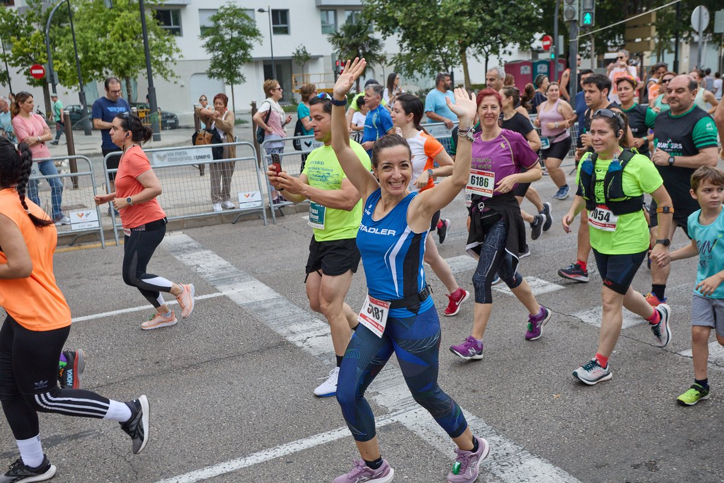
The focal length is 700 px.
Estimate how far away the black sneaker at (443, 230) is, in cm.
882.8
